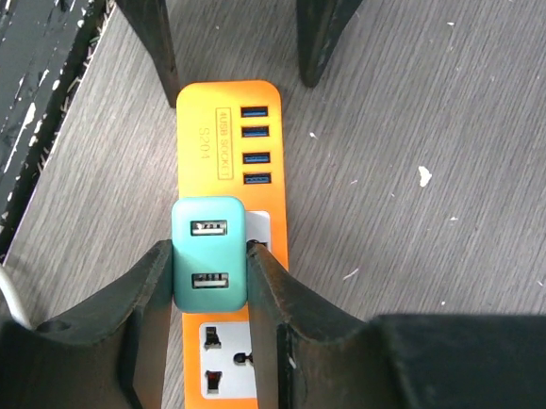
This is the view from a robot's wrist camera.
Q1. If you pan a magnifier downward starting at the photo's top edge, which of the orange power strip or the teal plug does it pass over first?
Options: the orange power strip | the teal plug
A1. the orange power strip

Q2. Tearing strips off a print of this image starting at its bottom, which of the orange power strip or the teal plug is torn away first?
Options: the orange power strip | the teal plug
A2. the teal plug

